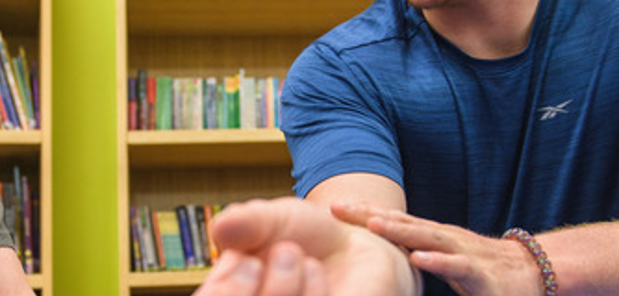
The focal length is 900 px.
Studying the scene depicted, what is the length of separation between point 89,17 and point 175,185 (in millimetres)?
619

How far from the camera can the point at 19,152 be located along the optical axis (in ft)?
8.46

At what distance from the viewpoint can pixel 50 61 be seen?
8.48 ft

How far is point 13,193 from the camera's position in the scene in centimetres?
254

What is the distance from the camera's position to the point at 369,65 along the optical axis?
1244mm

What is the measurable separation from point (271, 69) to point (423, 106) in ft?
5.98

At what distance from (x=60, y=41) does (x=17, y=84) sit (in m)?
0.35

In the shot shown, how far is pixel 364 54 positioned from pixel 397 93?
0.08 meters

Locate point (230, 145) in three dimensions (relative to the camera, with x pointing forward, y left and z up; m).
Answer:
(2.63, 0.23, 0.01)

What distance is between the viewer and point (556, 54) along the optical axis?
4.01 ft

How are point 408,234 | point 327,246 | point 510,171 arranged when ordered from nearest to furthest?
1. point 327,246
2. point 408,234
3. point 510,171

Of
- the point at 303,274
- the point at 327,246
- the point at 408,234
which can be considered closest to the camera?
the point at 303,274

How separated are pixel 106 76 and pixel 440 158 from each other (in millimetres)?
1892

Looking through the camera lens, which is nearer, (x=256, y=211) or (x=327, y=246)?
(x=256, y=211)

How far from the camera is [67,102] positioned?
2.86 m

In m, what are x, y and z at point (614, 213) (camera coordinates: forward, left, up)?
(1.22, -0.40, -0.09)

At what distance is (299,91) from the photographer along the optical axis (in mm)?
1260

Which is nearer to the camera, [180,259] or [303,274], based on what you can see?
[303,274]

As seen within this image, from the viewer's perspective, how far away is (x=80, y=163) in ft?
9.35

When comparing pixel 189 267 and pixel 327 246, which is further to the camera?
pixel 189 267

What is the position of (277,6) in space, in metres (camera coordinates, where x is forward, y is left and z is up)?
(2.74, 0.10, 0.43)

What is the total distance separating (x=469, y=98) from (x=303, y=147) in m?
0.23

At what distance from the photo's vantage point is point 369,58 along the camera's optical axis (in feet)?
4.11
